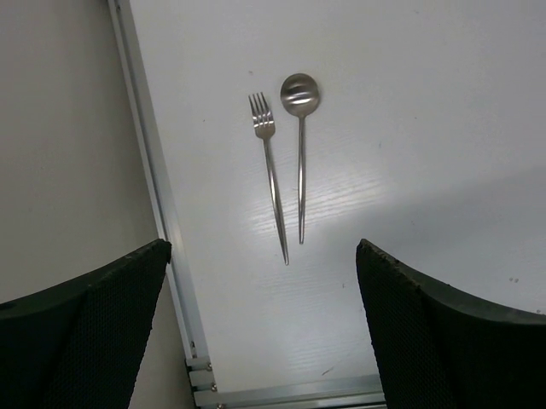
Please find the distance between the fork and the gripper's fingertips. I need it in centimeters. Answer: Around 31.8 cm to the fork.
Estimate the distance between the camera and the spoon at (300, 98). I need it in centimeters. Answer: About 41.2 cm from the camera.
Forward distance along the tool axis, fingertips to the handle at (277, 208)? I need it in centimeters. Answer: Around 19.3 cm to go.
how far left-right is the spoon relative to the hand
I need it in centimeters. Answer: Around 3.8 cm to the right.
